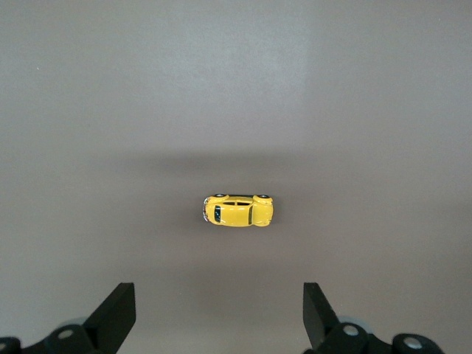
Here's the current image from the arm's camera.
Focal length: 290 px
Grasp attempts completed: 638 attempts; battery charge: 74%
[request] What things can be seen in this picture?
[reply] A yellow toy car, two black gripper fingers and a plain grey surface are in view.
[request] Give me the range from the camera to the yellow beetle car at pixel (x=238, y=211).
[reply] approximately 42.2 centimeters
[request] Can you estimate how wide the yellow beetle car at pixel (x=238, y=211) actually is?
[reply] approximately 4.9 centimeters
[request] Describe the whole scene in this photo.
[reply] A small yellow toy car lies near the middle of a plain grey surface. Two black gripper fingers reach in from the bottom corners, and nothing else is on the surface.
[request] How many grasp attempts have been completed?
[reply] 638 grasp attempts have been completed.
